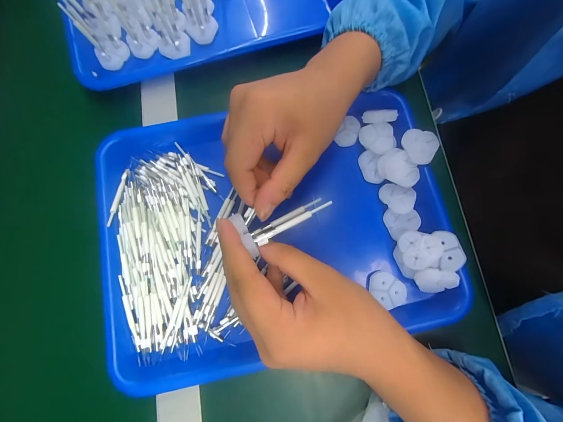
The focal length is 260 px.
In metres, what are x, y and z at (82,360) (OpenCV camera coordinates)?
(-0.554, 0.418, 0.732)

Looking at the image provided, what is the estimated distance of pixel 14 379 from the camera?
2.015 feet

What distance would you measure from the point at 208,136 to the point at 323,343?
23.1cm

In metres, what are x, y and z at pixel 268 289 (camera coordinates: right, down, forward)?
(-0.008, 0.050, 0.167)

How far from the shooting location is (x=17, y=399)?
615 millimetres

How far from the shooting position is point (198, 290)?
256mm

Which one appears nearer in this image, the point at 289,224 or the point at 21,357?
the point at 289,224

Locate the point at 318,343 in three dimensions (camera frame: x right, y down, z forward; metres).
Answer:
(0.023, 0.081, 0.161)

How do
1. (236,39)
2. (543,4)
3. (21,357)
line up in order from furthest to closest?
(21,357) → (236,39) → (543,4)

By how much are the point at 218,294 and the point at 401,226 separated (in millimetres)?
197

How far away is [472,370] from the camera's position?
0.21 meters

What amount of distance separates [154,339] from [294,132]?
0.22m

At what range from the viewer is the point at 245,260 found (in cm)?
17.3

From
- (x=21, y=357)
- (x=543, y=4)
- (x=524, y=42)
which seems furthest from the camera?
(x=21, y=357)

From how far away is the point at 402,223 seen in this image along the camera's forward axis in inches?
10.67

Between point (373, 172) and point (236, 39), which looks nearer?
point (373, 172)

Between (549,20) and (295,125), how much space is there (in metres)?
0.24

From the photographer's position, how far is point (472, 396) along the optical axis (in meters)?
0.19

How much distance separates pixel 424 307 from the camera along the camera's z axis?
0.824 feet

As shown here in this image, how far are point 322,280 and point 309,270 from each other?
11 millimetres

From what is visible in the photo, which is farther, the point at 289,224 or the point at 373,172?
the point at 373,172

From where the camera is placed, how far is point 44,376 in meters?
0.65

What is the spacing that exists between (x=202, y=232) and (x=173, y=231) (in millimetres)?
27
